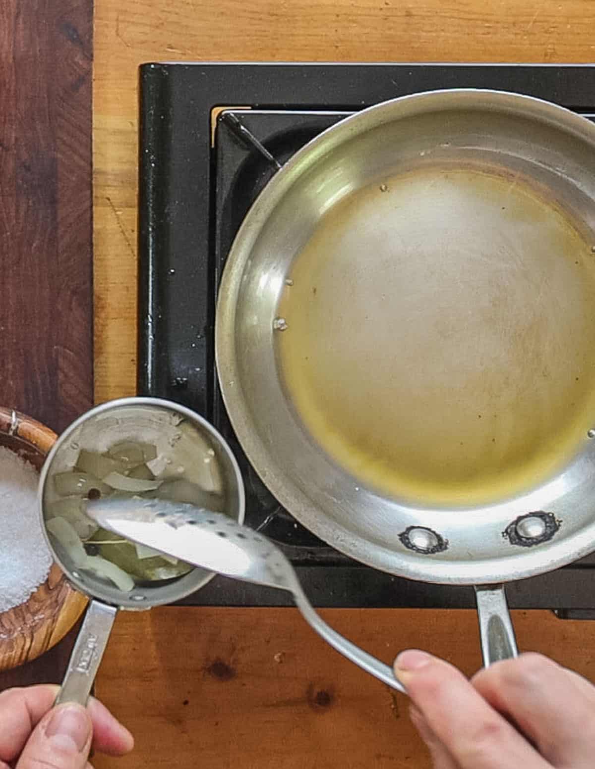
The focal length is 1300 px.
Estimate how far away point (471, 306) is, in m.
0.710
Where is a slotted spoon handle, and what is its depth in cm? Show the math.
Pixel: (348, 646)
Edge pixels: (294, 597), (405, 693)
Span in the image = sqrt((405 - 294)^2 + (693 - 597)^2) = 147 px
Physical span ≈ 6.8 cm
Distance = focal length * physical span / span in the image = 1300 * 6.8 / 147 = 60.1 cm
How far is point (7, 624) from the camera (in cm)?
74.2
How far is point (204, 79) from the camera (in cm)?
70.5
